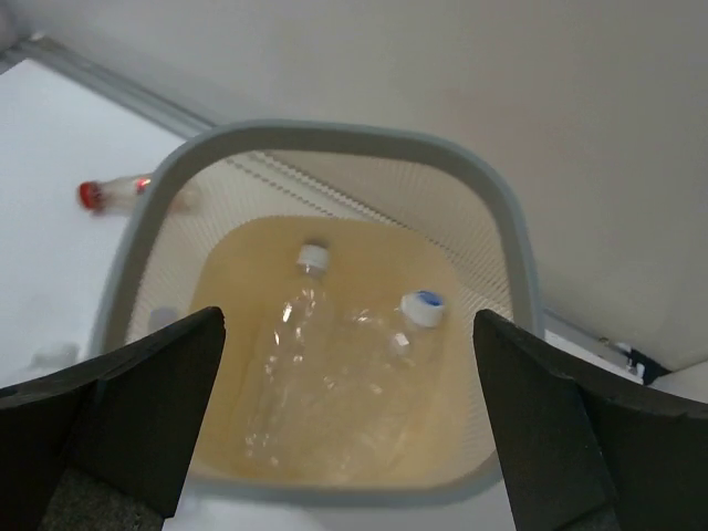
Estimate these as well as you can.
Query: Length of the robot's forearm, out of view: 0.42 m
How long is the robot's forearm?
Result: 0.42 m
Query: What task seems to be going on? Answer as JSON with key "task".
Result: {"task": "putting bottles into a bin"}
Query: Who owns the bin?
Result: can't tell from the photo
Query: the short red-capped bottle @ (111, 190) or the beige bin @ (511, 254) nearer to camera
Result: the beige bin
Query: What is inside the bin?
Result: clear plastic bottles with caps
Query: Which is farther out, point (590, 96) or point (199, 183)?
Result: point (590, 96)
